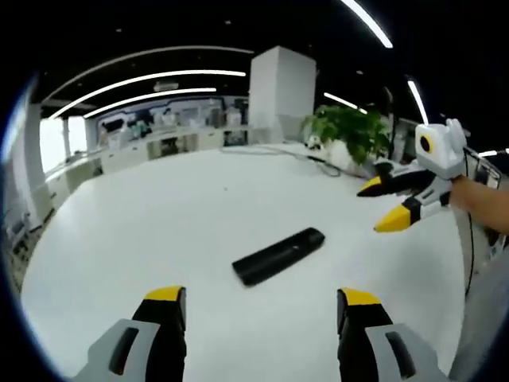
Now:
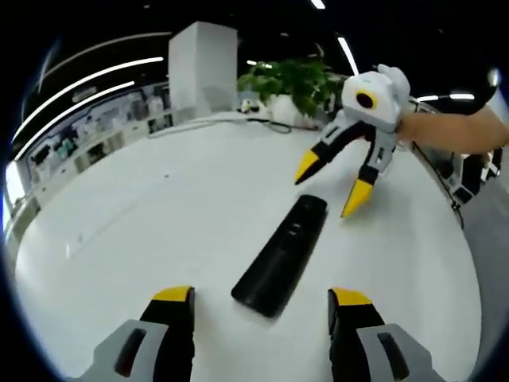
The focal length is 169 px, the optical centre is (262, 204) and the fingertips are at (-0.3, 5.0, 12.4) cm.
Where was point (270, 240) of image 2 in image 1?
[274, 245]
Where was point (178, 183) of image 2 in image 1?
[232, 198]
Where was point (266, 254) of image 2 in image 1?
[269, 250]
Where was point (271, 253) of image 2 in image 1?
[273, 252]
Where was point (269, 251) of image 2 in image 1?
[270, 251]
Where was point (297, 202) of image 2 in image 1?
[304, 230]
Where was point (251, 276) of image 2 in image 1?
[251, 260]
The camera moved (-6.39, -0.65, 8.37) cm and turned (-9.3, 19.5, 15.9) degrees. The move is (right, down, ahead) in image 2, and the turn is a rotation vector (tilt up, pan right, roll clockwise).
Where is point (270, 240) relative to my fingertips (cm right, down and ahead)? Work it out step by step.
In image 1: (274, 245)
Lens distortion: small
Without the rotation = (274, 245) rotated by (9.3, -19.5, -15.9) degrees = (224, 221)
Parallax in x = 224 - 270 = -46 px
Pixels from centre = 224 - 262 = -38 px
Depth = (focal length × move right - pixels from centre × move ahead) / parallax = (169 × (-6.39) - (-38) × 8.37) / (-46) = (-1079.91 - (-318.06)) / (-46) = -761.85 / (-46) = 16.6 cm
Right of the camera = (x - centre x) × depth / focal length = (270 - 262) × 16.6 / 169 = 0.8 cm
Down from the camera = (y - centre y) × depth / focal length = (240 - 204) × 16.6 / 169 = 3.5 cm
Offset = (right, down, depth) - fingertips = (0.8, 3.5, 16.6) - (-0.3, 5.0, 12.4) = (1.1, -1.5, 4.2) cm
Between the fingers? no
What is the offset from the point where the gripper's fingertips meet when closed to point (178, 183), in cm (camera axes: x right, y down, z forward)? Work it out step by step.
In image 1: (232, 198)
Lens distortion: too large to triangulate
Depth ≈ 26.5 cm
Right of the camera ≈ -14.6 cm
Down from the camera ≈ -3.7 cm
Offset = (right, down, depth) - fingertips = (-14.6, -3.7, 26.5) - (-0.3, 5.0, 12.4) = (-14.3, -8.7, 14.1) cm
Between the fingers? no
